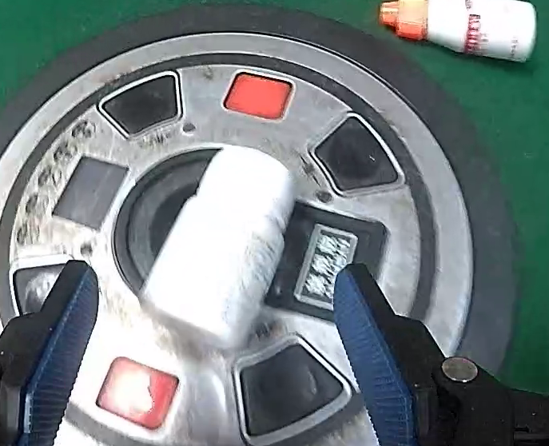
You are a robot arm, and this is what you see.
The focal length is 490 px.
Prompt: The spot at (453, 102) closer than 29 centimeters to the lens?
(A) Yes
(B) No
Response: A

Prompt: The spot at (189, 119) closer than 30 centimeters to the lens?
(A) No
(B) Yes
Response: B

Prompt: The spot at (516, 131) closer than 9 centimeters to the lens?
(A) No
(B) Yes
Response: A

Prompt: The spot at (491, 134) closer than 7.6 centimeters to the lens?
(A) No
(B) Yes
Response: A

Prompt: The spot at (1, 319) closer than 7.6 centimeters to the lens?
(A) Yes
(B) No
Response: B

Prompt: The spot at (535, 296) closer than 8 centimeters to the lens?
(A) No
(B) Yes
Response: A

